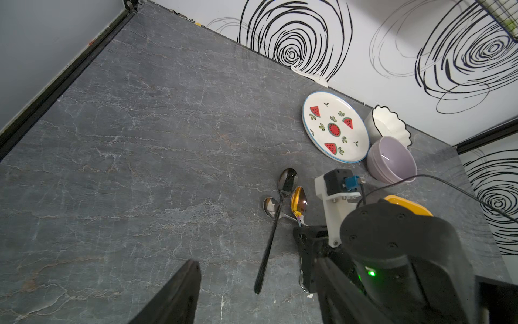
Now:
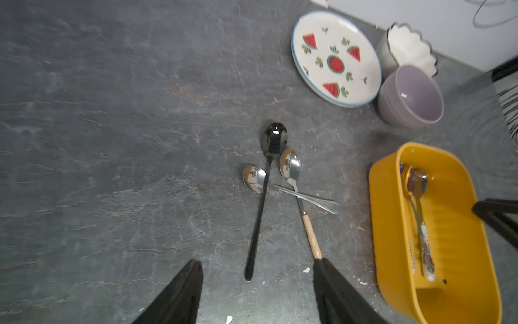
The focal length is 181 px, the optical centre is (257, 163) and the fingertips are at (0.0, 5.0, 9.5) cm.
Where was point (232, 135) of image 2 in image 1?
[255, 175]
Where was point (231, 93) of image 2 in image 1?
[256, 143]
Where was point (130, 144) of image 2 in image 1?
[181, 173]
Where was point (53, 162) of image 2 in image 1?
[125, 181]
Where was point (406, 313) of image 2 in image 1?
out of view
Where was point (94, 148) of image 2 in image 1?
[155, 174]
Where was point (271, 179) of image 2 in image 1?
[282, 213]
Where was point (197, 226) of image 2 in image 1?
[225, 245]
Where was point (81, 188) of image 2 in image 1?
[143, 203]
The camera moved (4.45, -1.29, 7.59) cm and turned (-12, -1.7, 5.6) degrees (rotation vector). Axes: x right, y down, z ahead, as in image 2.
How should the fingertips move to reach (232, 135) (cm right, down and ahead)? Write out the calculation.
Same point in image 1: (255, 175)
Lens distortion: small
Without the rotation = (255, 175) rotated by (12, 1.7, -5.6) degrees = (260, 137)
Disparity in x = 260 - 232 = 28 px
Pixels from centre = 260 - 257 = 3 px
Depth = (focal length * move right - pixels from centre * move ahead) / disparity = (181 * 4.45 - 3 * 7.59) / 28 = (805.45 - 22.77) / 28 = 782.68 / 28 = 28.0 cm
Right of the camera ≈ -3.8 cm
Down from the camera ≈ -4.1 cm
Offset = (right, down, depth) - fingertips = (-3.8, -4.1, 28.0) - (0.0, 5.0, 9.5) = (-3.8, -9.1, 18.5) cm
Is that point where the fingertips would close? no
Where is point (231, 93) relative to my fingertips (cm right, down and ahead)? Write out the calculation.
Same point in image 1: (256, 143)
Lens distortion: small
Without the rotation = (256, 143) rotated by (12, 1.7, -5.6) degrees = (258, 103)
Disparity in x = 258 - 231 = 27 px
Pixels from centre = 258 - 257 = 1 px
Depth = (focal length * move right - pixels from centre * move ahead) / disparity = (181 * 4.45 - 1 * 7.59) / 27 = (805.45 - 7.59) / 27 = 797.86 / 27 = 29.6 cm
Right of the camera ≈ -4.2 cm
Down from the camera ≈ -10.7 cm
Offset = (right, down, depth) - fingertips = (-4.2, -10.7, 29.6) - (0.0, 5.0, 9.5) = (-4.2, -15.7, 20.1) cm
Is that point where the fingertips would close? no
